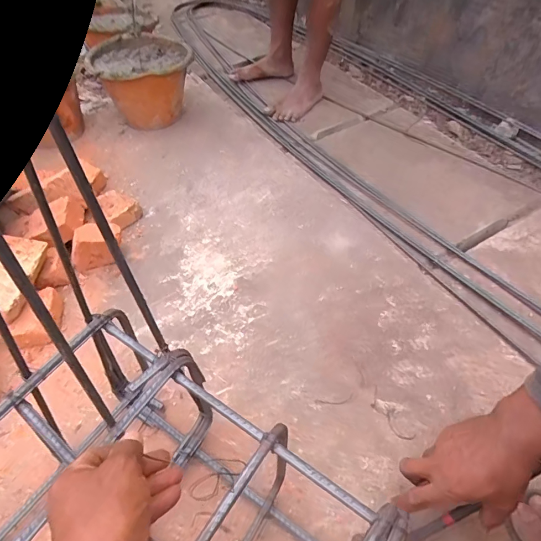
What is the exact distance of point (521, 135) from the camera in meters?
1.288

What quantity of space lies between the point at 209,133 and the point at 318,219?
0.421 meters

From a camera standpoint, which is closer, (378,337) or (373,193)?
(378,337)

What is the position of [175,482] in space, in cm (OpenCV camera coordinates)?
(-8.0, 17.7, 34.2)

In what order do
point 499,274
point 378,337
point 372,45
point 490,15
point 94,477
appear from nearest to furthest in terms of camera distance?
point 94,477 → point 378,337 → point 499,274 → point 490,15 → point 372,45

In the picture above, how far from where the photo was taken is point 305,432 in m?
0.574

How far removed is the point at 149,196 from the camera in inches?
36.34

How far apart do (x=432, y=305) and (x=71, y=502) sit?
0.614 meters

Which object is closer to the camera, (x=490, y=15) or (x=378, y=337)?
(x=378, y=337)

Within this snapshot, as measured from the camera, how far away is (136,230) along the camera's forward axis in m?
0.836

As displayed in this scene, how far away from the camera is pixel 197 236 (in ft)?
2.710

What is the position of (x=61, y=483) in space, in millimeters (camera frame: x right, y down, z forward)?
(-141, 144, 275)

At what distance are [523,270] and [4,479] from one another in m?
1.068

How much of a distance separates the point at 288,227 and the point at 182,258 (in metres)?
0.226

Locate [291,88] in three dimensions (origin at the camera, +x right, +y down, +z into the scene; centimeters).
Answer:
(7.4, -63.5, 142.0)

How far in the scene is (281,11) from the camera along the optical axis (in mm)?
1327

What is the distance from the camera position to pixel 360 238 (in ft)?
2.702

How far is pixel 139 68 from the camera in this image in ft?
3.069

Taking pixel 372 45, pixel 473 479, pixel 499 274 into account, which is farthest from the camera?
pixel 372 45

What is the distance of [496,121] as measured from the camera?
1.340m

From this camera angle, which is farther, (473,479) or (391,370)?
(391,370)

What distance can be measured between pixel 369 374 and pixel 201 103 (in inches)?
35.71

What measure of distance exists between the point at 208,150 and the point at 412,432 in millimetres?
779
